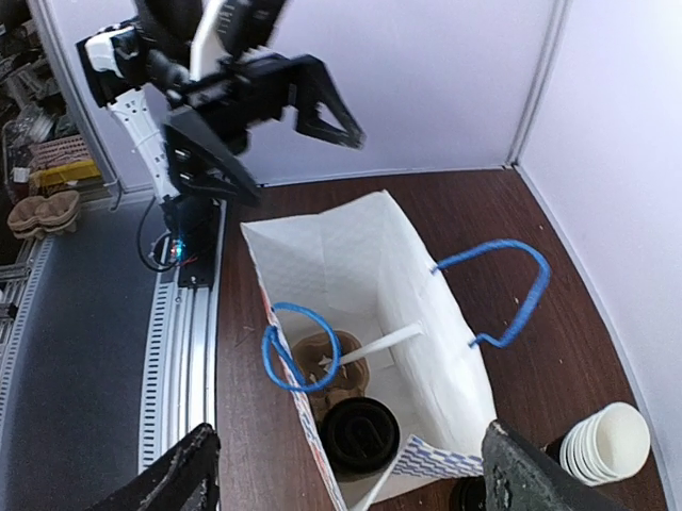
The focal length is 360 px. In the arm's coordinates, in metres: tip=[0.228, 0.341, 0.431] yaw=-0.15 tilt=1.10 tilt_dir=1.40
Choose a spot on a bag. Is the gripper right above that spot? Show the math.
Bag: at (354, 265)
Spot straight below the gripper: (343, 491)
Gap right in the image ~ 0.013 m
Gap up in the image ~ 0.252 m
Image right, in the arm's axes = (cos(yaw), sin(yaw)) = (cos(-0.15), sin(-0.15)) = (0.989, -0.149)
Image up, in the arm's axes = (-sin(yaw), cos(yaw)) = (0.149, 0.989)
Move = gap right * image right + gap up * image up = 0.013 * (0.989, -0.149) + 0.252 * (0.149, 0.989) = (0.050, 0.247) m
New position = tip + move = (0.228, 0.341) + (0.050, 0.247) = (0.278, 0.588) m
Distance to move = sqrt(0.050**2 + 0.247**2) = 0.252 m
Lined up (within 0.02 m)? 0.252 >= 0.02, so no
